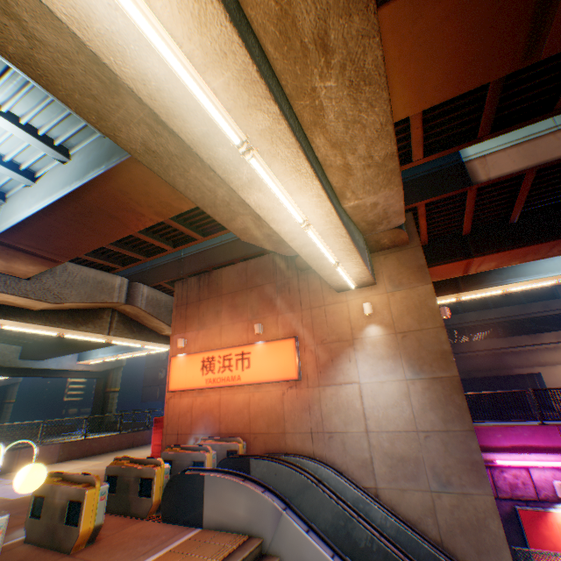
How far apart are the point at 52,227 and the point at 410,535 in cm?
1335

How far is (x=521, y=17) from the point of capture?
14.1 ft

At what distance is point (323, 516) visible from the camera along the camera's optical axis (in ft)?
22.6

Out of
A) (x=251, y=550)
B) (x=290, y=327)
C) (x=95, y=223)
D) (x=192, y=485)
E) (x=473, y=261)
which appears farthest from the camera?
(x=473, y=261)

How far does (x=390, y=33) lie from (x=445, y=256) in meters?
10.9

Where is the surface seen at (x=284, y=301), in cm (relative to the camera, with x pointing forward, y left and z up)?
(1212, -17, -89)

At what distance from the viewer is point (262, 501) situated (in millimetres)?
5773

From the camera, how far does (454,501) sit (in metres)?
7.70

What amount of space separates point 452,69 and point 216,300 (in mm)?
11870

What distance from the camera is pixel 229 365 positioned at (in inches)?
478

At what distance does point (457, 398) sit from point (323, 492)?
4.77m

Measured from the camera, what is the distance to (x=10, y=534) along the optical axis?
651 cm

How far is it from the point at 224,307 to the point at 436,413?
9.34 metres

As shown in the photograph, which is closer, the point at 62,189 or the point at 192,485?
the point at 192,485

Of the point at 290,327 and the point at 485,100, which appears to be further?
the point at 290,327

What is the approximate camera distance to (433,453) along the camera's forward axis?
324 inches

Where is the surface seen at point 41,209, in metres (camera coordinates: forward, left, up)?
(7.62, 6.49, 1.94)

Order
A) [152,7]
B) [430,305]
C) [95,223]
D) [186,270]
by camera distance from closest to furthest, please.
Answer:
[152,7]
[95,223]
[430,305]
[186,270]

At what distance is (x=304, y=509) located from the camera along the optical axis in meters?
7.11

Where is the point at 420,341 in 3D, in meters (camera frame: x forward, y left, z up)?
(9.30, -4.63, -2.02)

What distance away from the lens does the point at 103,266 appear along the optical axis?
47.9 ft

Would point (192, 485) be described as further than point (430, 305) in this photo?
No

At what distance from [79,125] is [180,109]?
5.26 metres
